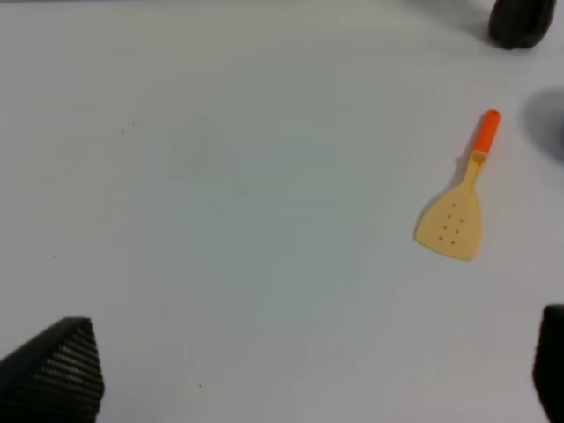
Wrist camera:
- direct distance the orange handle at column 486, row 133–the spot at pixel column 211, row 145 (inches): 9
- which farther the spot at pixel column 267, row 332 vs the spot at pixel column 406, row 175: spot at pixel column 406, row 175
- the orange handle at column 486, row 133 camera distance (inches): 17
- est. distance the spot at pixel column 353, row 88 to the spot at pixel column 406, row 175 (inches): 5
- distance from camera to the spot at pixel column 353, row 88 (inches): 20
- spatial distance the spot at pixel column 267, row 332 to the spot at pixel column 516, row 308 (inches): 6
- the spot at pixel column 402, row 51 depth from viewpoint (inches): 21
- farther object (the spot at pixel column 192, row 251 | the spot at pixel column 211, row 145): spot at pixel column 211, row 145
